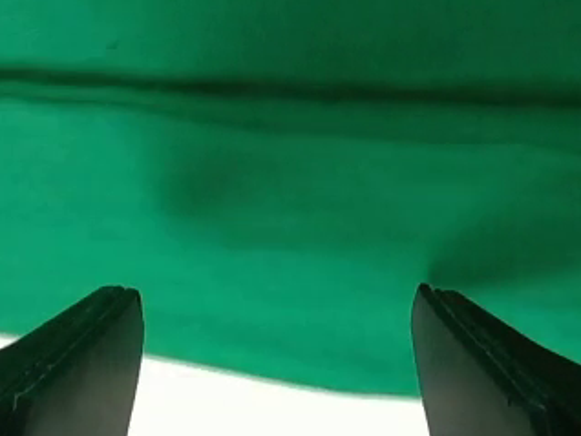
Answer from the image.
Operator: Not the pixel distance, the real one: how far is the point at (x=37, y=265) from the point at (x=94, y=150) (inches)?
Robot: 2.3 inches
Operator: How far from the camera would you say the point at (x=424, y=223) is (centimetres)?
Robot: 13.9 centimetres
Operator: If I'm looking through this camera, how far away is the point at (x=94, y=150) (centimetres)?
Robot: 14.3 centimetres
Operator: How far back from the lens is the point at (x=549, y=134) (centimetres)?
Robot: 11.3 centimetres
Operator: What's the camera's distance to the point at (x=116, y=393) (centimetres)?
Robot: 12.9 centimetres
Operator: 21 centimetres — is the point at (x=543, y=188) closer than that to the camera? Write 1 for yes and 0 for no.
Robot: 1
